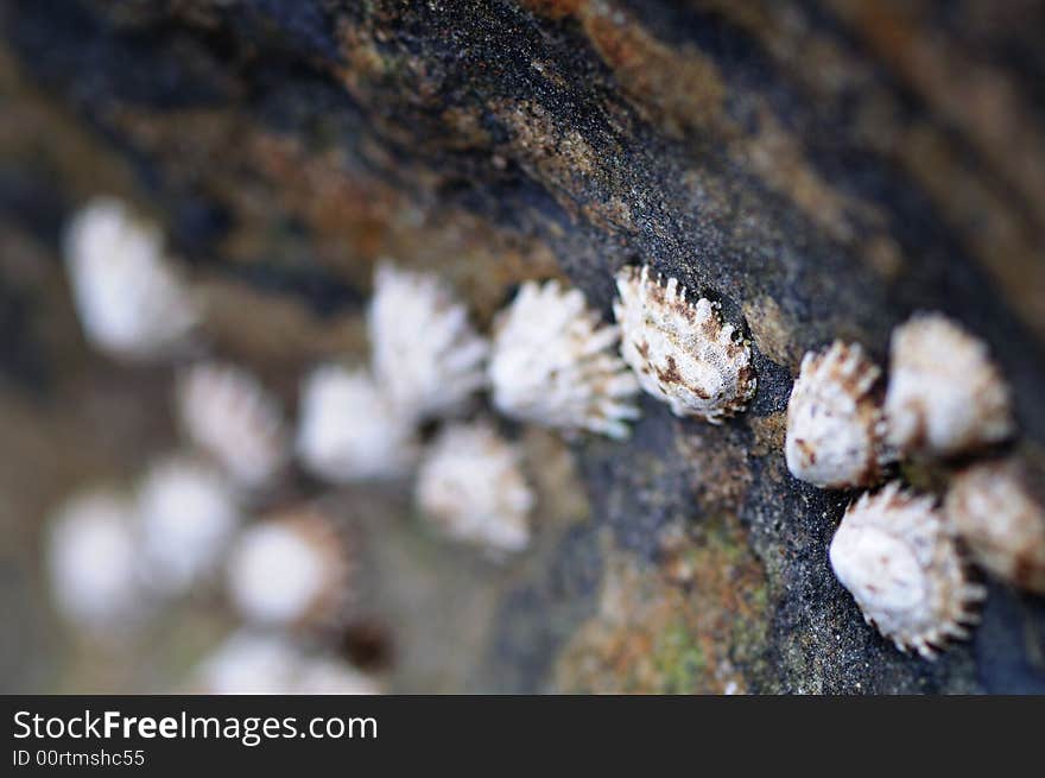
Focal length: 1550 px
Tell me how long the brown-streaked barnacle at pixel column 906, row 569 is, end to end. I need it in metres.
0.018
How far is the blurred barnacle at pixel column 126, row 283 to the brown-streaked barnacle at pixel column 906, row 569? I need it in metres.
0.113
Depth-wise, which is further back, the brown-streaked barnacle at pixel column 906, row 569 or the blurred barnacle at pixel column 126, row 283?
blurred barnacle
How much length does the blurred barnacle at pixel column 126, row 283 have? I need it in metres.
0.024
